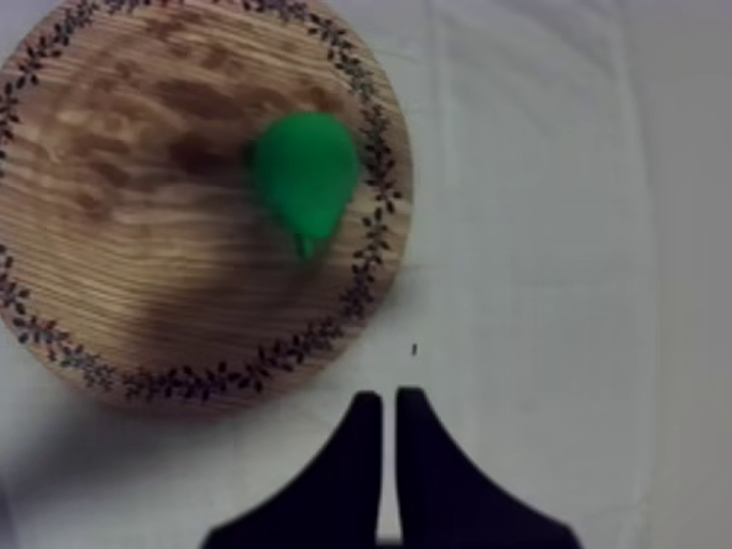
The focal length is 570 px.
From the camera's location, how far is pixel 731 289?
40.7cm

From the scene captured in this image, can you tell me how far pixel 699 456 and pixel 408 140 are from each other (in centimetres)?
37.5

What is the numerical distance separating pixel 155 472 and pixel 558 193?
1.206 ft

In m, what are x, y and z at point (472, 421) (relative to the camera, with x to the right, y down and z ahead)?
(0.080, 0.111, 0.415)

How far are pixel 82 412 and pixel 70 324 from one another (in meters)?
0.058

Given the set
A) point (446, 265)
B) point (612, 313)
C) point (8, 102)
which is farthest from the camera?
point (612, 313)

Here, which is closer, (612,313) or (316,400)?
(316,400)

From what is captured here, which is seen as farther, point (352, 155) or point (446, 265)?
point (446, 265)

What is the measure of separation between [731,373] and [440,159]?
0.305m

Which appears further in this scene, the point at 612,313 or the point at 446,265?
the point at 612,313

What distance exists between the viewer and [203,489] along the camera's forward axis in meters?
0.353

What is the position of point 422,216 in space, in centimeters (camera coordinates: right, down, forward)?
(4.0, -4.1, 40.2)

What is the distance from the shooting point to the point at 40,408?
31.9 cm

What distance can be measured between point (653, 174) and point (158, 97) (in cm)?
41.7

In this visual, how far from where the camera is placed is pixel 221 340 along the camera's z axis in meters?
0.352

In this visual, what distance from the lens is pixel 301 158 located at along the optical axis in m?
0.324

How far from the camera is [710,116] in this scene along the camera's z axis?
41.2 centimetres

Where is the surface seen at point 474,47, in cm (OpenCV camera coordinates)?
(8.2, -17.9, 41.5)

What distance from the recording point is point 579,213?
444 millimetres

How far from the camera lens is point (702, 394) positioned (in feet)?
1.414

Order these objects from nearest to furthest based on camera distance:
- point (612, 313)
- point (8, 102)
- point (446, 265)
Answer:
1. point (8, 102)
2. point (446, 265)
3. point (612, 313)

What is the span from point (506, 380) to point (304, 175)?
0.222 m

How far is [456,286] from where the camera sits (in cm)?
41.0
